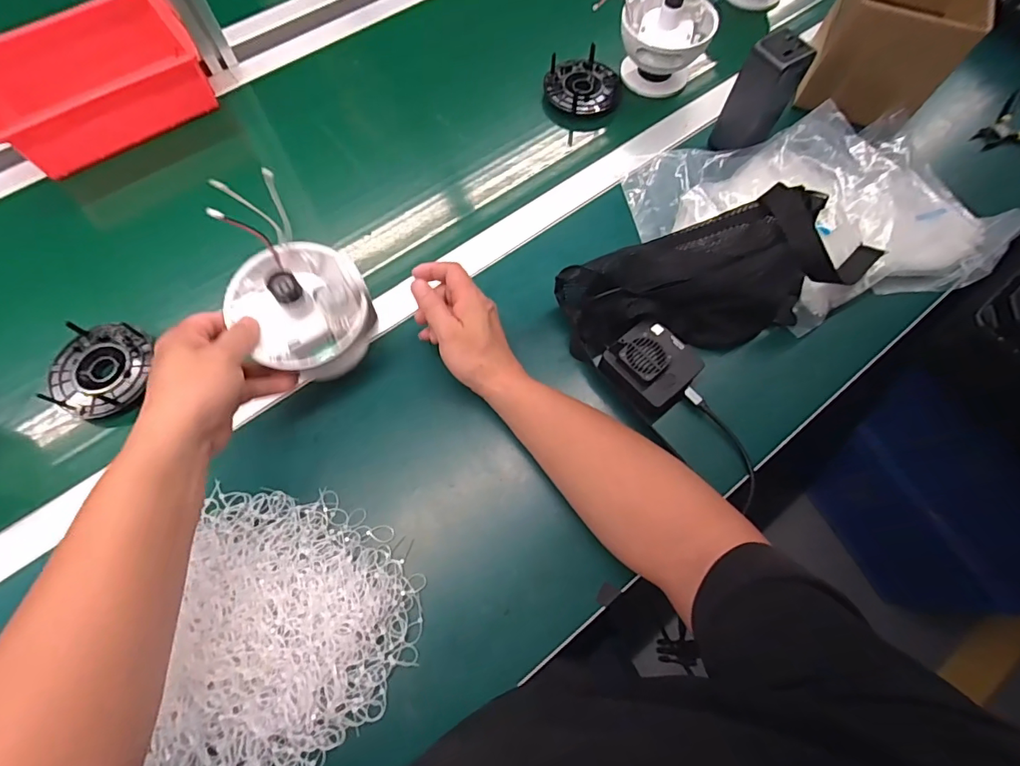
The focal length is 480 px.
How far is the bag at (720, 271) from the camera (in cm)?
48.8
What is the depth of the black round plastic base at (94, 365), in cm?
48.8
